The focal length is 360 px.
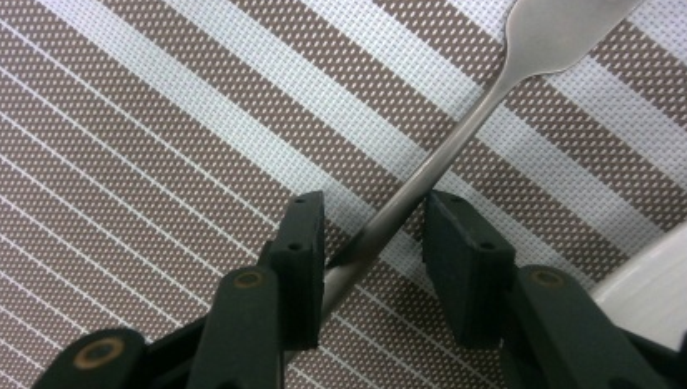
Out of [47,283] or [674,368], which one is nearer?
[674,368]

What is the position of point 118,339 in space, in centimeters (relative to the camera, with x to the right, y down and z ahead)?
(-3.4, 2.2, 5.5)

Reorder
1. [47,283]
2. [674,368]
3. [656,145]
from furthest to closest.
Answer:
1. [47,283]
2. [656,145]
3. [674,368]

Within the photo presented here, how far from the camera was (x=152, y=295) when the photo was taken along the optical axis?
12.7 cm

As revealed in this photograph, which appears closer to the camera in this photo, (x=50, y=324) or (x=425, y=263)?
(x=425, y=263)

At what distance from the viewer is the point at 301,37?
10.4 centimetres

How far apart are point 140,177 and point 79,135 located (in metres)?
0.02

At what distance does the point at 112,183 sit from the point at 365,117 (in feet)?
0.28

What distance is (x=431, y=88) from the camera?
103mm

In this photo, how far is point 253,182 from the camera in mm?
114

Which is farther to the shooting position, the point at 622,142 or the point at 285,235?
the point at 622,142

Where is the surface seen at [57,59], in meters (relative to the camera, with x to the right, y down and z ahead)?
(-0.090, -0.043, 0.114)

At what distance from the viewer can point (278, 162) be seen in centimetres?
11.3

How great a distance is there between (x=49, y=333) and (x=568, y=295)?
16.9 cm

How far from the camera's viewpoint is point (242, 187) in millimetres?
115

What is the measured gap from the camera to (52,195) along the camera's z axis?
0.12 meters

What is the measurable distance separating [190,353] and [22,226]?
0.354 feet

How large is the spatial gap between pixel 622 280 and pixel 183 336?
3.37 inches

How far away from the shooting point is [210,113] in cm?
11.2

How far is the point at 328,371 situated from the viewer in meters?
0.12

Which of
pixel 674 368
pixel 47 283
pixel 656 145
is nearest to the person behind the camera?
pixel 674 368

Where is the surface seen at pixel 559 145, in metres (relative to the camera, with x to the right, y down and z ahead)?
(0.062, -0.014, 0.102)
